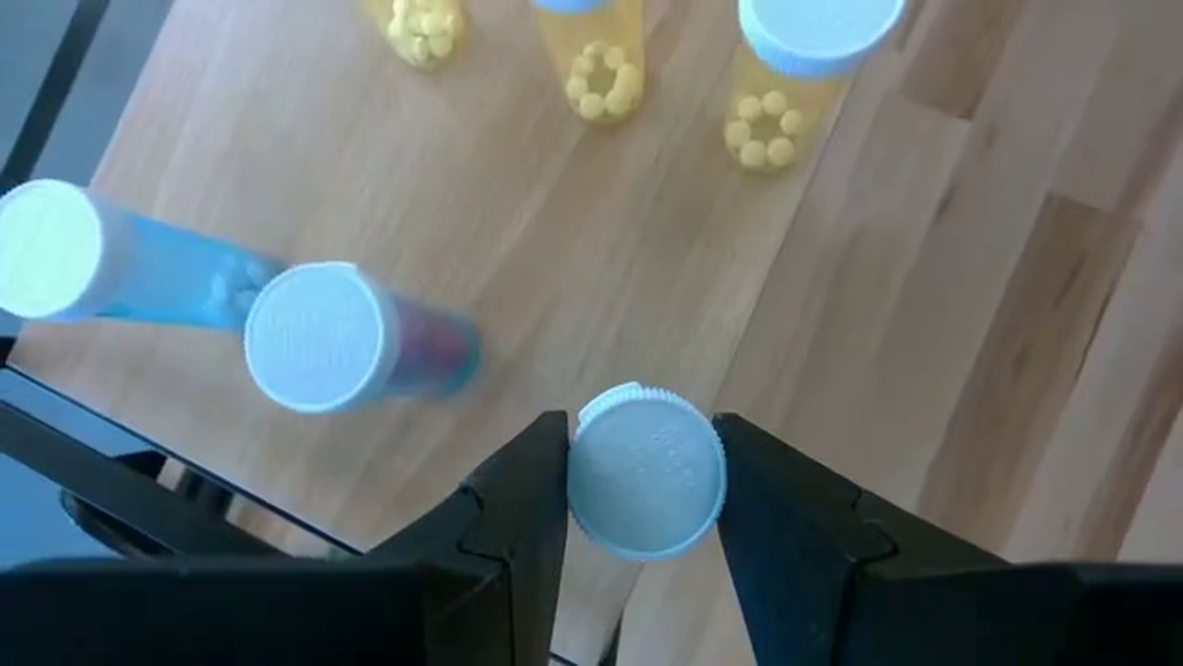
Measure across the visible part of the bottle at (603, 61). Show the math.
Real span ≈ 2.2 cm
Opposite edges: (553, 61), (644, 61)
Span in the image = 644 − 553 = 91 px
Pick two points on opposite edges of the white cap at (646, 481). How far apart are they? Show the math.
Real span ≈ 2.7 cm
Opposite edges: (646, 387), (646, 559)
Span in the image = 559 − 387 = 172 px
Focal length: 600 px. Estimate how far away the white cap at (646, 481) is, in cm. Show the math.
Distance = focal length × real span / span in the image = 600 × 2.7 / 172 = 9.4 cm
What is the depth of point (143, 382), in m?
0.172
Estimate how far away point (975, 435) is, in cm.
28.0
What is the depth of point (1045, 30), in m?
0.287
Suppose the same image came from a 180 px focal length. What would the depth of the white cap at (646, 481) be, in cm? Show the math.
Distance = focal length × real span / span in the image = 180 × 2.7 / 172 = 2.8 cm
